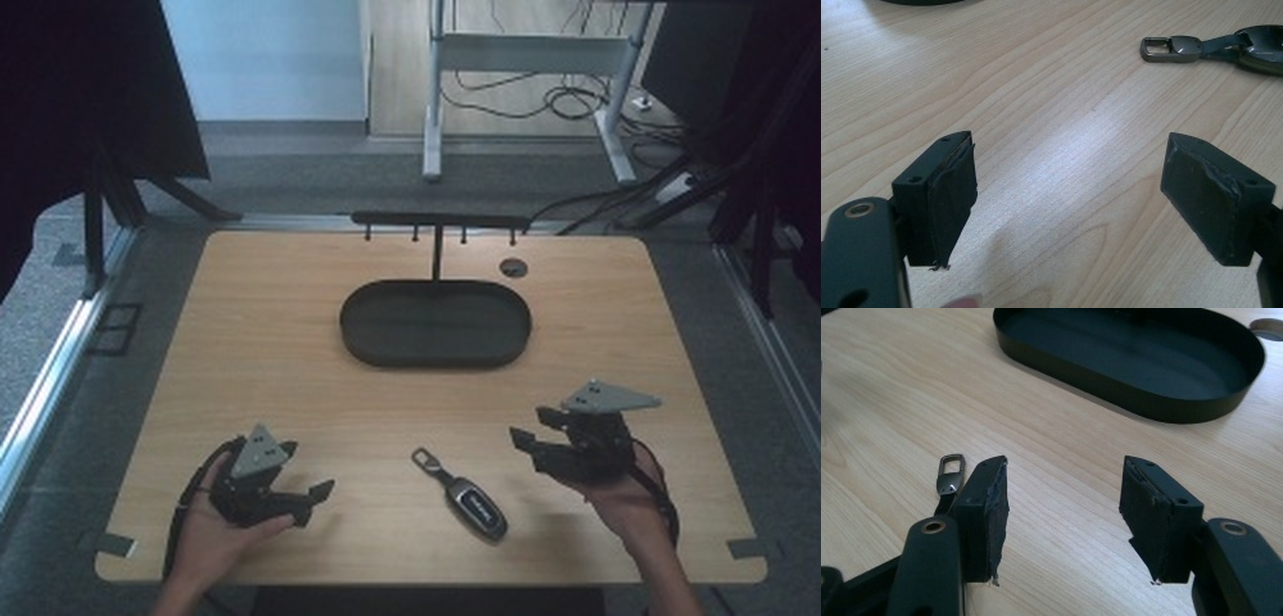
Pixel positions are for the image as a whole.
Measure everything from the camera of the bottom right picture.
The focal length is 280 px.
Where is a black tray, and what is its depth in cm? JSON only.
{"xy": [1179, 404], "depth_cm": 23.6}
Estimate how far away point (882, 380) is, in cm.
32.3
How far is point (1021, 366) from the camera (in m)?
0.32
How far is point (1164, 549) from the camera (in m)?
0.07
